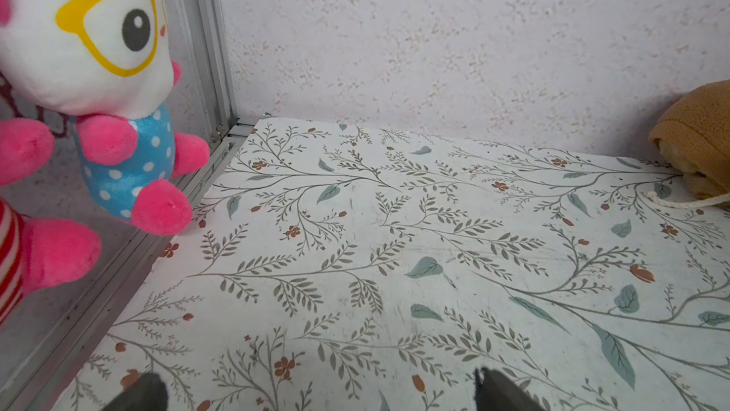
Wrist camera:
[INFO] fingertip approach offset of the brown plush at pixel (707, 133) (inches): 9
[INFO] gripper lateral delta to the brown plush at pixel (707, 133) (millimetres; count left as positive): -351
